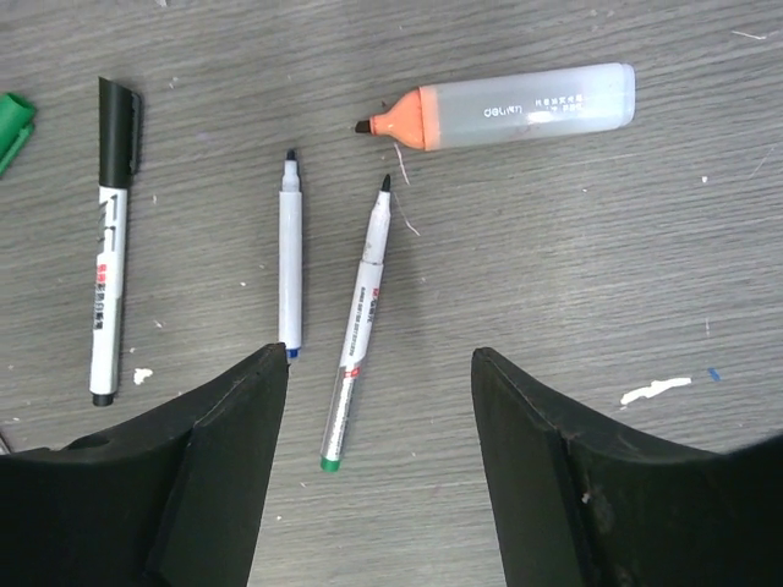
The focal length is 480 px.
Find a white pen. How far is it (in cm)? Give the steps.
Pixel: (289, 305)
Opposite edges: (289, 151), (289, 358)
Size in the image = 358 − 151 = 207 px
Real size ≈ 8.7 cm
Distance from the camera = focal length × real size / size in the image = 480 × 8.7 / 207 = 20.2 cm
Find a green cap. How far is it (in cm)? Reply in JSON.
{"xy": [20, 131], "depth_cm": 19.5}
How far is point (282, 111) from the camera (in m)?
0.193
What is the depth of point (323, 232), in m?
0.204
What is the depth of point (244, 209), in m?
0.203
